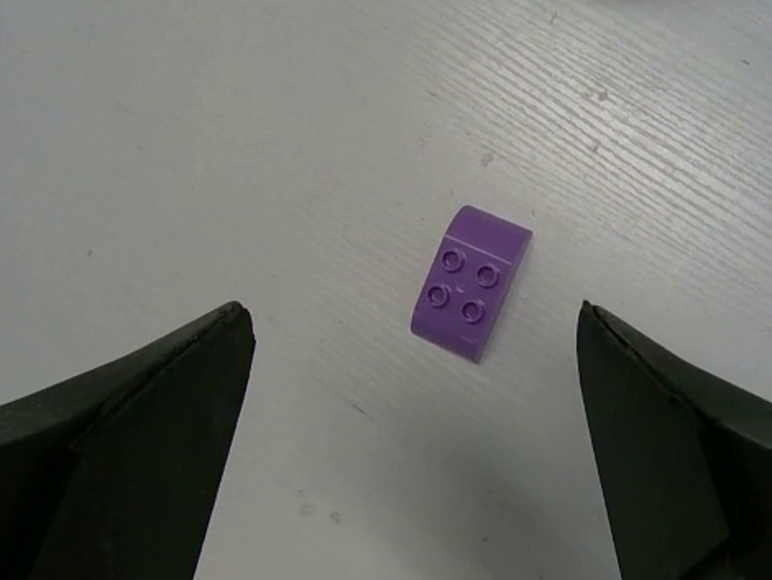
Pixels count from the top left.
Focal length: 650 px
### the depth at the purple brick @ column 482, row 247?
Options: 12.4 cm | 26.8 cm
26.8 cm

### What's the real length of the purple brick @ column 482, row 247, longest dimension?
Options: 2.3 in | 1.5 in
2.3 in

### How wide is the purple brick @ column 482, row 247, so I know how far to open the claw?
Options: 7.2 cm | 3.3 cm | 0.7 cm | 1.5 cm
3.3 cm

